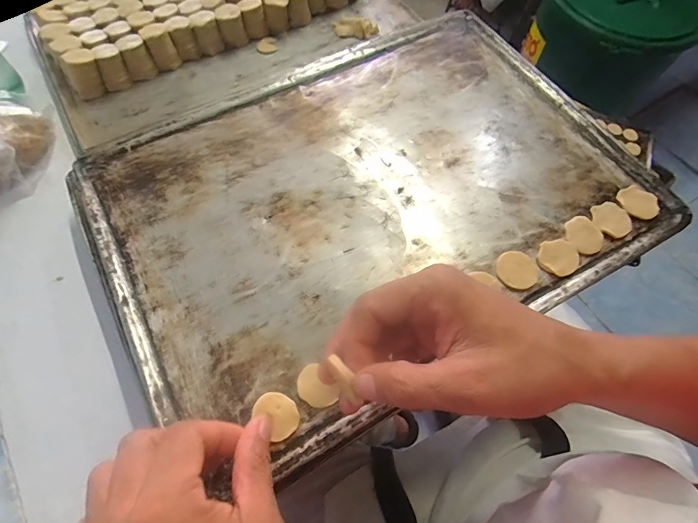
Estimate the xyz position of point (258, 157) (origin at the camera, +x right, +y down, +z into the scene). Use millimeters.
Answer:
(-85, -97, 365)

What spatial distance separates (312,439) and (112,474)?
4.44 inches

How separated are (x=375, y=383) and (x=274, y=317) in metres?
0.118

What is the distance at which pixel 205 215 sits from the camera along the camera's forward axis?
1.101 ft

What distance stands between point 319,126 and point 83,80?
1.006 ft

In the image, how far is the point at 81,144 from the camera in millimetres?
435

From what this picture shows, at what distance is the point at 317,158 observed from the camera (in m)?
0.359

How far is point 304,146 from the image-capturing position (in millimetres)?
369

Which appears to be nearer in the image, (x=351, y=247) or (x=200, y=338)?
(x=200, y=338)

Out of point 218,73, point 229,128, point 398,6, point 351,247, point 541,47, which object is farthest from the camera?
point 541,47

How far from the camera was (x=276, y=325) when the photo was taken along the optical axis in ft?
0.946

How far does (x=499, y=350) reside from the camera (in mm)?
185

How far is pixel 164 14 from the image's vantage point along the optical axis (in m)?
0.499

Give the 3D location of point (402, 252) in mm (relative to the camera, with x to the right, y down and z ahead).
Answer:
(43, -6, 310)

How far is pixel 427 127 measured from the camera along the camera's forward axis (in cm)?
37.6

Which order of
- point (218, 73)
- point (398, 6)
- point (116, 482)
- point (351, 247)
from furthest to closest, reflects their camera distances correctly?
point (398, 6)
point (218, 73)
point (351, 247)
point (116, 482)

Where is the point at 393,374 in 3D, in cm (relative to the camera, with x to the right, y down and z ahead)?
(2.2, 5.7, 19.1)

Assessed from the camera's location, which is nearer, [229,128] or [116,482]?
[116,482]

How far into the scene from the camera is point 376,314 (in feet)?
0.696

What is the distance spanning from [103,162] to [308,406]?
0.291m

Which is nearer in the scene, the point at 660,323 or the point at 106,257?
the point at 106,257

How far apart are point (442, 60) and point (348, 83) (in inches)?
4.21

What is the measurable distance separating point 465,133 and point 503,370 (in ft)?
0.838
